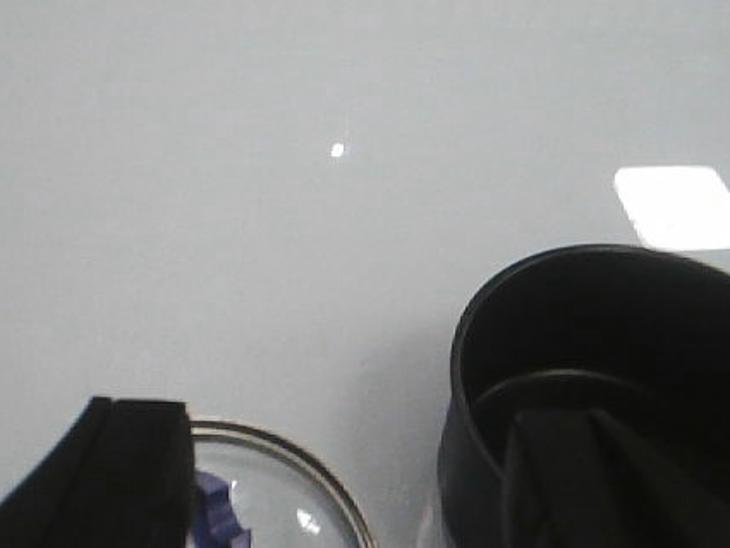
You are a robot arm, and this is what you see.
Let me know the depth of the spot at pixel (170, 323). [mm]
roughly 464 mm
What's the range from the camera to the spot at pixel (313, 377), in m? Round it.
roughly 0.45 m
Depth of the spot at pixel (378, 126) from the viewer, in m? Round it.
roughly 0.61 m
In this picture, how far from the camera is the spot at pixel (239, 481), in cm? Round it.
roughly 40 cm
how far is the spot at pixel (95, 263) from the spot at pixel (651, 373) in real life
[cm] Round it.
roughly 32 cm
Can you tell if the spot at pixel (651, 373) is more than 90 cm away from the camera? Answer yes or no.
no
